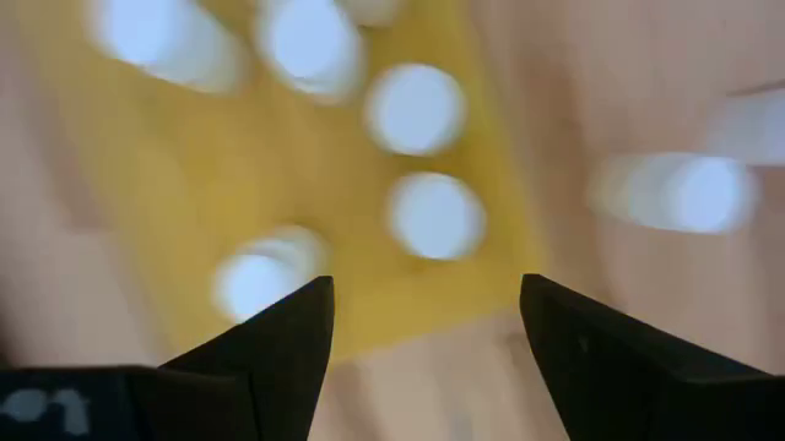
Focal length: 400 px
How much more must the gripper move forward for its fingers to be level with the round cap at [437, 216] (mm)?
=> The round cap at [437, 216] is 71 mm ahead.
